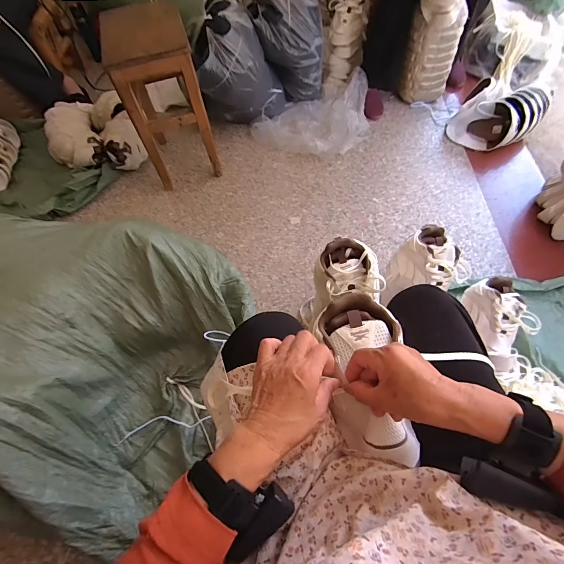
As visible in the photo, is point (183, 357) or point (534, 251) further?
point (534, 251)

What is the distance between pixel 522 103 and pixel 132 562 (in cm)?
157.8

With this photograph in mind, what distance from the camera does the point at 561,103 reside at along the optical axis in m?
1.561

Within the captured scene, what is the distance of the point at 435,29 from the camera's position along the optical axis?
1.194 m

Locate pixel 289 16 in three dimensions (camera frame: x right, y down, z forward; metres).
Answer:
(0.026, -0.951, 1.245)

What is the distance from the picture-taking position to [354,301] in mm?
439

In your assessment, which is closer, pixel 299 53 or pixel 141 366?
pixel 141 366

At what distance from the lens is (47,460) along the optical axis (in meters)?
0.573

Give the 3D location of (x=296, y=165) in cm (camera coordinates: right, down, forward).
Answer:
(5.6, -42.9, 125.8)

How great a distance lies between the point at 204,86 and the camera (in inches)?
45.88

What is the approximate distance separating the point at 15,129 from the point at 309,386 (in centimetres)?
173.6

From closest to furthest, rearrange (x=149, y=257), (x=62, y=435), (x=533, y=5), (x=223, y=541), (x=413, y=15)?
(x=223, y=541), (x=62, y=435), (x=149, y=257), (x=413, y=15), (x=533, y=5)

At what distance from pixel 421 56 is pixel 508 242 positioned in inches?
30.04

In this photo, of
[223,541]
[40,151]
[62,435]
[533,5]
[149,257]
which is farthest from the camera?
[533,5]

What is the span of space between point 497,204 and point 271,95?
93.5 centimetres

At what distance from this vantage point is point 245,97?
4.076 ft

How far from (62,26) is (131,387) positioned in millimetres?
1733

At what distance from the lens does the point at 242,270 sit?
3.319 ft

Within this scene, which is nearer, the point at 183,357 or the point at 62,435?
the point at 62,435

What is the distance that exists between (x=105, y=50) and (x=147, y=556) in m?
1.123

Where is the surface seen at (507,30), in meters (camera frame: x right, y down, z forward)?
(0.897, -0.990, 1.366)

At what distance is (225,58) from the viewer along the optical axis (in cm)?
112.8

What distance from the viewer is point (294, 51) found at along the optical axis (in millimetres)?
1282
